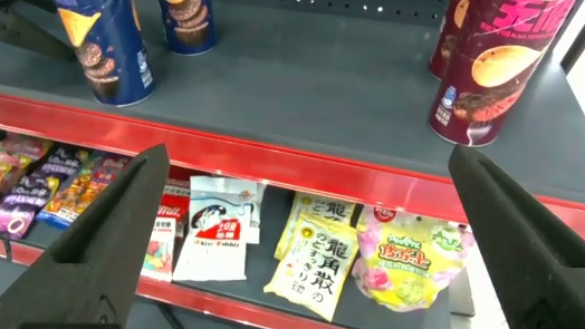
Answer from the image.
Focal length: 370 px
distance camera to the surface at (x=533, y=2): 26.1 centimeters
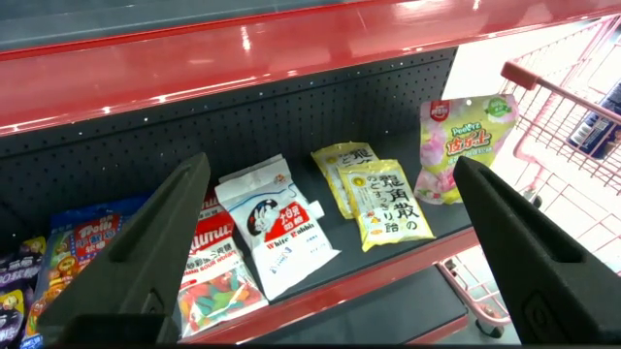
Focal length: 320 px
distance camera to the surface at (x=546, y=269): 7.9 centimeters
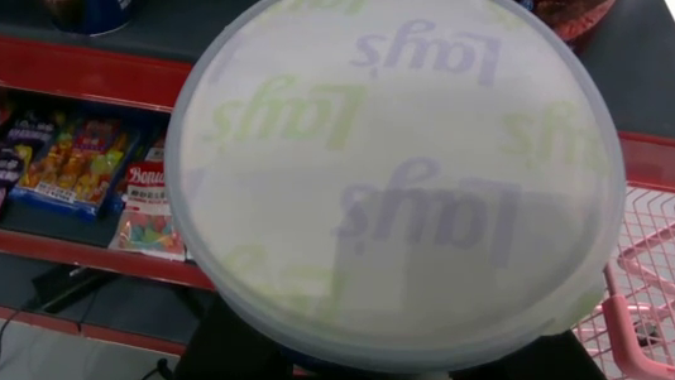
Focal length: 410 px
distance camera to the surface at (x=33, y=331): 106.1 centimeters
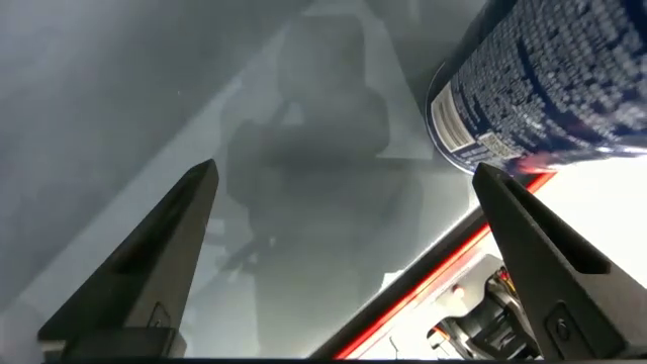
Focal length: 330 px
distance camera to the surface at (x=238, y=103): 17.8 centimeters
